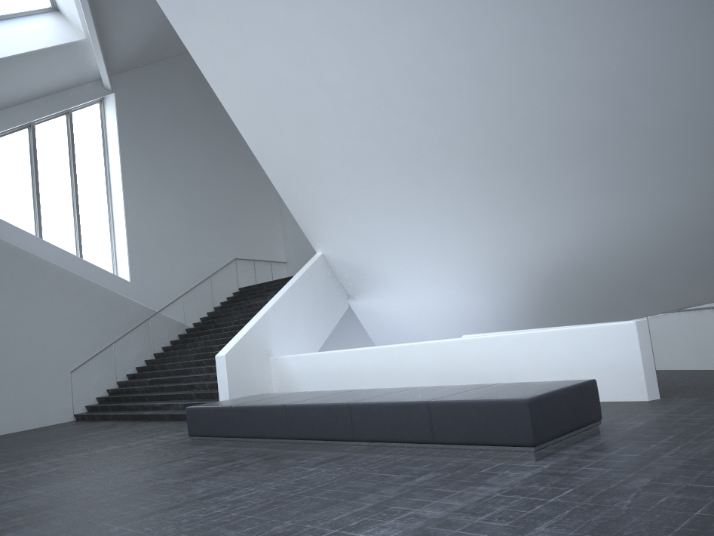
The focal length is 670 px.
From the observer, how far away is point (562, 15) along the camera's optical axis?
343 inches

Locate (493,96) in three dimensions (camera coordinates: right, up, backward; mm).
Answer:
(2136, 2686, -10484)

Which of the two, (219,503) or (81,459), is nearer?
(219,503)

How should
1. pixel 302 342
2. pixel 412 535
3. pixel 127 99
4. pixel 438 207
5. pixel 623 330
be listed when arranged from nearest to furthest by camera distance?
1. pixel 412 535
2. pixel 623 330
3. pixel 438 207
4. pixel 302 342
5. pixel 127 99

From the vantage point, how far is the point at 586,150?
10445 millimetres

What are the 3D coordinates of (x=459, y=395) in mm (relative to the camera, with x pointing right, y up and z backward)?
(1095, -1357, -7162)

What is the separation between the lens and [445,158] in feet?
40.5

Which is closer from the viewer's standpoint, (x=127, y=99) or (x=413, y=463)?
(x=413, y=463)

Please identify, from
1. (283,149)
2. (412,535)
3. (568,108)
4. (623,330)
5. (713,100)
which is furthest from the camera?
(283,149)

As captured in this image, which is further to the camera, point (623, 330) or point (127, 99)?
point (127, 99)

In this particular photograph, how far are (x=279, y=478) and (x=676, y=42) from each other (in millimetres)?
6938

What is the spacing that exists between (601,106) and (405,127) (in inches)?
146

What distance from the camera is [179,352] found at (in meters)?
19.3

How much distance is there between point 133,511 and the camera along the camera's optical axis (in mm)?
5985

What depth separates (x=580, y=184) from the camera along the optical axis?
439 inches

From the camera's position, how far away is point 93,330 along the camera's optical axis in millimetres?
18414

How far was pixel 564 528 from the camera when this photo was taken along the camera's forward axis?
4153mm

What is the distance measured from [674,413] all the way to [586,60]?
471 cm

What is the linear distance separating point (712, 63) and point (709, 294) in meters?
4.97

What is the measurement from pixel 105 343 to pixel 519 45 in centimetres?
1417

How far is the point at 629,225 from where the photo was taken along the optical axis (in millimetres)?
11345

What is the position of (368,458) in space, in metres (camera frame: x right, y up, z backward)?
(0.12, -2.06, -7.23)

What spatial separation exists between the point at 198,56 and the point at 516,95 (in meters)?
6.86
